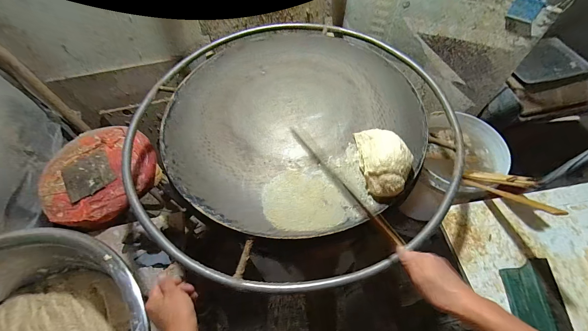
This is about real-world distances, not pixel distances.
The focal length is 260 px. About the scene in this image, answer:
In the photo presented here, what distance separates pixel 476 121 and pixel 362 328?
2.871 feet

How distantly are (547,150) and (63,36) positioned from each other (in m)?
1.975

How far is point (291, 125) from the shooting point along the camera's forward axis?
611 mm

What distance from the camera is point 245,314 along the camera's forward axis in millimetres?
1199

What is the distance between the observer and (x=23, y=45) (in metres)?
0.837

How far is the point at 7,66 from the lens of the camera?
0.818 metres

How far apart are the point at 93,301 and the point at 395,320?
1061 millimetres

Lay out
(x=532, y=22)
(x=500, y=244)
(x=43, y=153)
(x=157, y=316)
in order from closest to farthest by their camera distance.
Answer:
1. (x=157, y=316)
2. (x=500, y=244)
3. (x=532, y=22)
4. (x=43, y=153)

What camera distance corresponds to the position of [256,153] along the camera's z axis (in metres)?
0.578

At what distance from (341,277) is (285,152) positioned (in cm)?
27.6

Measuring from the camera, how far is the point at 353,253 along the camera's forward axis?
1.066 meters

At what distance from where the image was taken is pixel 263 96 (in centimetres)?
67.0

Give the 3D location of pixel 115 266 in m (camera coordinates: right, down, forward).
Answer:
(-0.358, 0.202, 0.519)

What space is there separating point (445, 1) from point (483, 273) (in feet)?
2.542

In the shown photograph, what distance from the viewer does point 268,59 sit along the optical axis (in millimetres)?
756

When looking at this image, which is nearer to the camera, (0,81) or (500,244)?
(500,244)

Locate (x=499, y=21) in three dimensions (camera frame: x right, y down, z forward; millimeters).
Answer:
(594, -415, 746)

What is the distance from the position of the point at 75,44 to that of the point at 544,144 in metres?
1.926

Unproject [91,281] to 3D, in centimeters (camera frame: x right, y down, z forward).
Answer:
(-48.7, 27.9, 62.2)

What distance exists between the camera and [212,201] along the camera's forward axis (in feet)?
1.731

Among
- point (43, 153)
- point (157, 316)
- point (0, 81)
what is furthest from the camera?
point (43, 153)

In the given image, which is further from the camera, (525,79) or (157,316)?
(525,79)

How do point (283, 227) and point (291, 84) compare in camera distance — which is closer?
point (283, 227)
